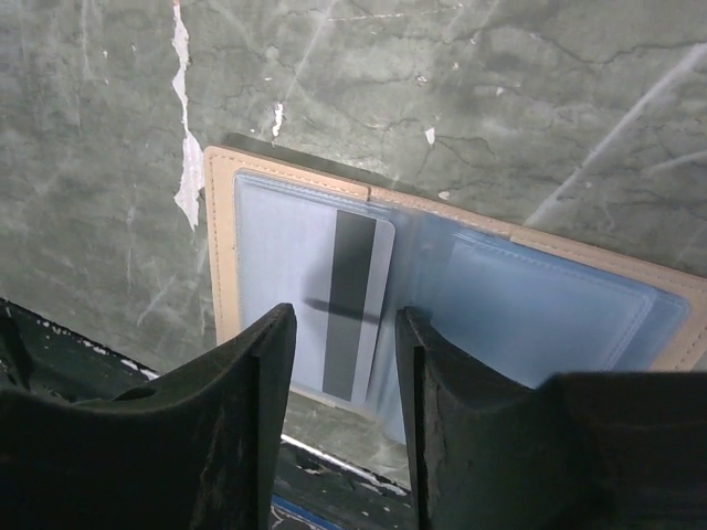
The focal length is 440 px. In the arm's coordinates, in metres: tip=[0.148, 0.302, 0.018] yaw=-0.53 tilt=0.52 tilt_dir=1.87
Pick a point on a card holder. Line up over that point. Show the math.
Card holder: at (541, 306)
Where the gripper would land: (360, 299)
Gap right in the image: about 0.058 m
Gap up in the image: about 0.013 m
Image right, in the arm's axes = (cos(yaw), sin(yaw)) = (cos(-0.53), sin(-0.53)) = (0.863, -0.506)
Image up, in the arm's axes = (-sin(yaw), cos(yaw)) = (0.506, 0.863)
Move = gap right * image right + gap up * image up = 0.058 * (0.863, -0.506) + 0.013 * (0.506, 0.863) = (0.057, -0.018) m
New position = tip + move = (0.148, 0.302) + (0.057, -0.018) = (0.205, 0.284) m
Length of the move = sqrt(0.057^2 + (-0.018)^2) = 0.060 m
Lined up already (within 0.02 m)? 0.060 >= 0.02, so no
